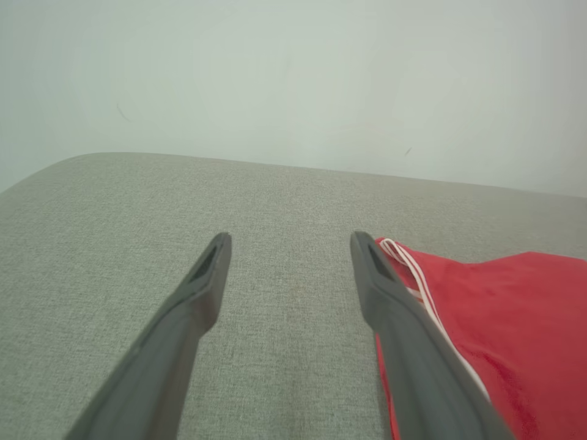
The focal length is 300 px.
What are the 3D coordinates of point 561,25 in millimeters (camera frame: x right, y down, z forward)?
(496, -361, 536)

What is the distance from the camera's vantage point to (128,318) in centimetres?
19.7

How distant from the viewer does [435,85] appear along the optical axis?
58.4cm

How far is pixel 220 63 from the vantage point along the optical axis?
0.552 meters

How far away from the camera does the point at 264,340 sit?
0.195 m

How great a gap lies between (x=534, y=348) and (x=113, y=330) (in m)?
0.274

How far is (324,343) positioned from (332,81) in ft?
1.699

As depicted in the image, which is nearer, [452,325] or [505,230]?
[452,325]

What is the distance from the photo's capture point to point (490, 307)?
208 mm

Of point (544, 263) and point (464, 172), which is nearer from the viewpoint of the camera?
point (544, 263)

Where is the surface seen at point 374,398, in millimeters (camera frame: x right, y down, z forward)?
(49, 108, 173)

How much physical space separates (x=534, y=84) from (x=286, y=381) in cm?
73.3

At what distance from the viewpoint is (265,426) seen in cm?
15.7

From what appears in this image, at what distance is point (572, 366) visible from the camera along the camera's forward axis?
171 millimetres

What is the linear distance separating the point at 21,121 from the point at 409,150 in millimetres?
801

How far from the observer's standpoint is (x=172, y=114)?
0.587m

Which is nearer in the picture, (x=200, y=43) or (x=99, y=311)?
(x=99, y=311)

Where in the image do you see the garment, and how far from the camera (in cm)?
(532, 330), 19.2 cm
